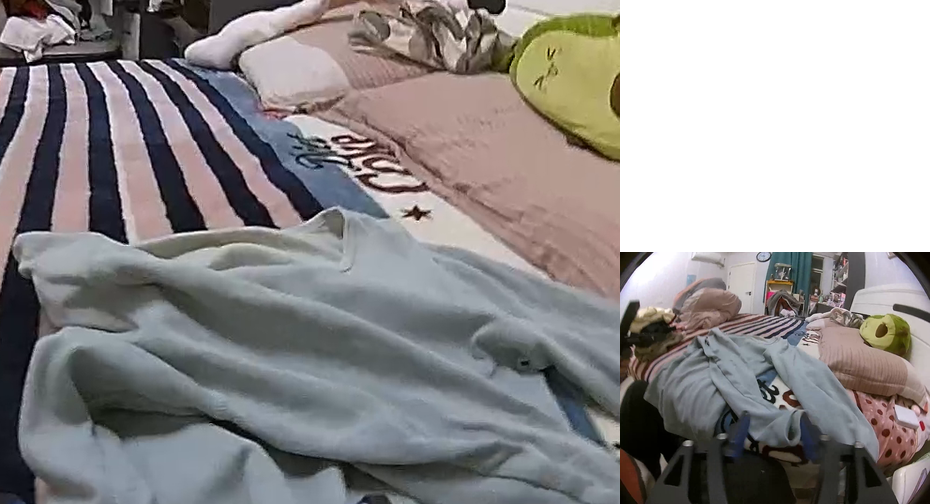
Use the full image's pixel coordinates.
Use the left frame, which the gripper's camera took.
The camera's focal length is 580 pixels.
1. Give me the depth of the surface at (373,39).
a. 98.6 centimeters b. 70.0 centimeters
a
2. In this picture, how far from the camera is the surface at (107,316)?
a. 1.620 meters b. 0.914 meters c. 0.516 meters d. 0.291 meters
d
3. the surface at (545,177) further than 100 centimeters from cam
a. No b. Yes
a
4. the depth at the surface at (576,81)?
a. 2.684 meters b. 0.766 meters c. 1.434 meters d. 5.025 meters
b
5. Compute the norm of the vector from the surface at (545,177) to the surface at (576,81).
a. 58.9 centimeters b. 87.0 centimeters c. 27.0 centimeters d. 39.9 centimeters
c
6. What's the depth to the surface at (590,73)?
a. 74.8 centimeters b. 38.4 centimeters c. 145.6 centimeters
a
